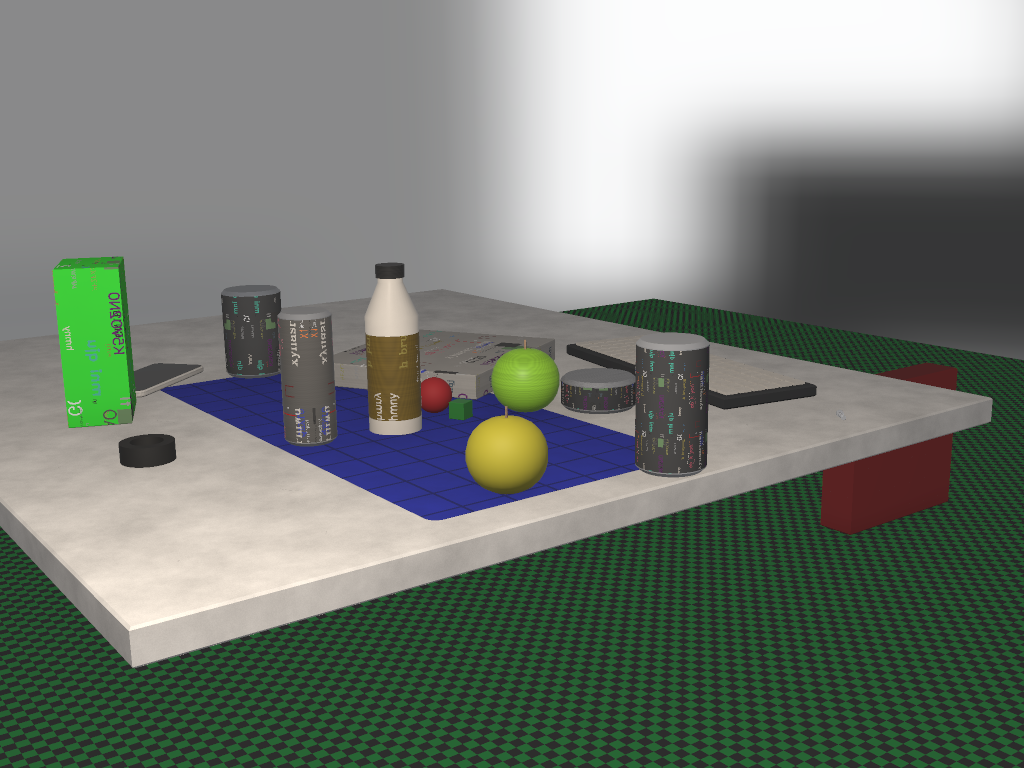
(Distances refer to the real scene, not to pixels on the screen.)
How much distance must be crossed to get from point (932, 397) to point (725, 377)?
23.3 cm

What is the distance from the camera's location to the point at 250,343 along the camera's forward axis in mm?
1472

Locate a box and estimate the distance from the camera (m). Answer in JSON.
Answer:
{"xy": [95, 341], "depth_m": 1.246}

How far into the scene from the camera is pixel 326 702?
7.842 feet

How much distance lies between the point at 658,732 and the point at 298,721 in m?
0.707

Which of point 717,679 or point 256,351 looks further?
point 717,679

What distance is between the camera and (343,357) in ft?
4.790

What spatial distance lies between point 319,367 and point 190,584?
364 millimetres

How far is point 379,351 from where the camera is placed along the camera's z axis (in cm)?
119.3

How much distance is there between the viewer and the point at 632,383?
4.237 ft

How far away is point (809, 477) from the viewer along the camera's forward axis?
12.475 feet

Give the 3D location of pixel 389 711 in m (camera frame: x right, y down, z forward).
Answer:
(-0.246, 0.657, 2.350)

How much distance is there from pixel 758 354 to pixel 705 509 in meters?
1.988

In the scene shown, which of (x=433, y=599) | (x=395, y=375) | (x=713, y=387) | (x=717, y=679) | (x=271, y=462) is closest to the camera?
(x=271, y=462)

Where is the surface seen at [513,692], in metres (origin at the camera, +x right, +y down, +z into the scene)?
(0.003, 0.637, 2.420)

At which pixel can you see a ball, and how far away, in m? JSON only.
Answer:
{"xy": [435, 395], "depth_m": 1.276}

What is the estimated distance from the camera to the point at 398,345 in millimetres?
1191

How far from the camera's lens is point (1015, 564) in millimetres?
3054

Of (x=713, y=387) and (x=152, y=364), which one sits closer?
(x=713, y=387)
